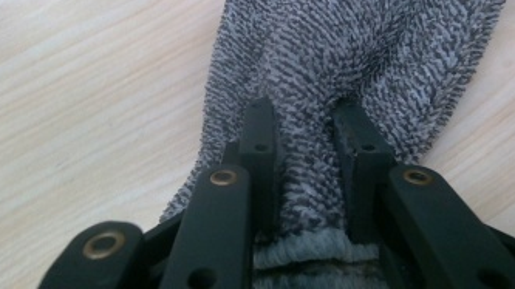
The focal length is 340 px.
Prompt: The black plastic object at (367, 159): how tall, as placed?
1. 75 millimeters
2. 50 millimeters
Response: 2

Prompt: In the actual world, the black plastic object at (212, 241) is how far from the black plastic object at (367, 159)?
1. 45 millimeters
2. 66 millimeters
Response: 1

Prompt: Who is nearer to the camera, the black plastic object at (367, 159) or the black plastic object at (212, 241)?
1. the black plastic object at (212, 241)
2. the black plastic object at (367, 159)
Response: 1

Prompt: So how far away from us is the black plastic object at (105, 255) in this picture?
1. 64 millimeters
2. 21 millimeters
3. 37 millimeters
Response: 1

